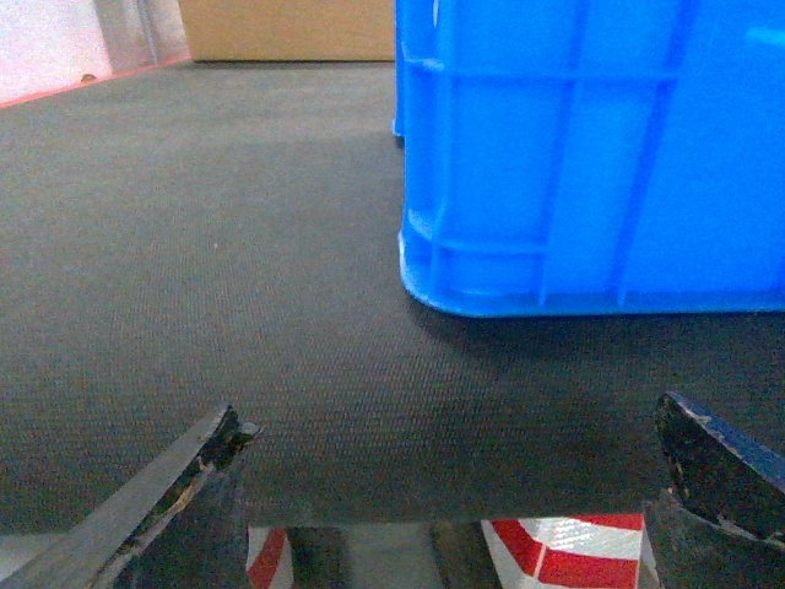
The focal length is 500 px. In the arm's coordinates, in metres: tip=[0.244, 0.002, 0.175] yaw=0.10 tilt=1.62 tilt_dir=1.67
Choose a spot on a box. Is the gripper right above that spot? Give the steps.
Box: pixel (600, 158)
Going straight down, the gripper lands at: (439, 554)
Error right in the picture ~ 0.059 m
Error up in the picture ~ 0.092 m
Picture right, in the arm's axes = (cos(yaw), sin(yaw)) = (cos(0.10), sin(0.10)) = (0.995, 0.100)
Picture up, in the arm's axes = (-sin(yaw), cos(yaw)) = (-0.100, 0.995)
Move = error right * picture right + error up * picture up = 0.059 * (0.995, 0.100) + 0.092 * (-0.100, 0.995) = (0.050, 0.097) m
New position = tip + move = (0.244, 0.002) + (0.050, 0.097) = (0.294, 0.099) m
Length of the move = sqrt(0.050**2 + 0.097**2) = 0.109 m
Lined up (within 0.02 m)? 0.109 >= 0.02, so no
